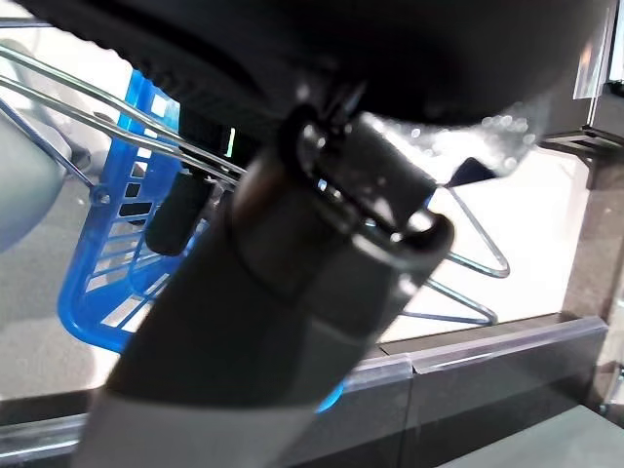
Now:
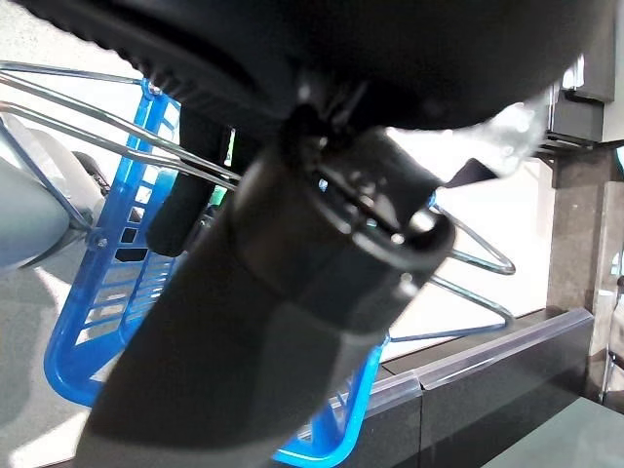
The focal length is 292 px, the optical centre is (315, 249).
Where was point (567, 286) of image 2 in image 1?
[586, 292]
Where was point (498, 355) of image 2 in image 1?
[497, 351]
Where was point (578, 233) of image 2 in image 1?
[606, 239]
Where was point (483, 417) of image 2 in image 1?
[473, 409]
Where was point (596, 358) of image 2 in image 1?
[604, 369]
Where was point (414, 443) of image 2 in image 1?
[400, 421]
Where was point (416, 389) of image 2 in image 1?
[408, 371]
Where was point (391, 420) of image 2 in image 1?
[378, 397]
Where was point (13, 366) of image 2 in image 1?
[37, 301]
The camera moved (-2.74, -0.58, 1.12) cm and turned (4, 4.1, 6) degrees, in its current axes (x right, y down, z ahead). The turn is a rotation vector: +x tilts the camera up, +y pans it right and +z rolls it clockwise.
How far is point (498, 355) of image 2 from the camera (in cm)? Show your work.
Same point in image 1: (497, 351)
Lens distortion: small
With the camera's turn undone = (497, 351) rotated by (-4, -4.1, -6) degrees = (484, 351)
Disparity in x = 484 - 498 = -14 px
Pixels from centre = 484 - 315 = 169 px
Depth = (focal length × move right - pixels from centre × move ahead) / disparity = (292 × (-2.74) - 169 × 1.12) / (-14) = (-800.08 - 189.28) / (-14) = -989.36 / (-14) = 70.7 cm
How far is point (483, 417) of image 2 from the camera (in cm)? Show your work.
Same point in image 1: (473, 409)
Lens distortion: small
With the camera's turn undone = (473, 409) rotated by (-4, -4.1, -6) degrees = (469, 413)
Disparity in x = 469 - 483 = -14 px
Pixels from centre = 469 - 315 = 154 px
Depth = (focal length × move right - pixels from centre × move ahead) / disparity = (292 × (-2.74) - 154 × 1.12) / (-14) = (-800.08 - 172.48) / (-14) = -972.56 / (-14) = 69.5 cm
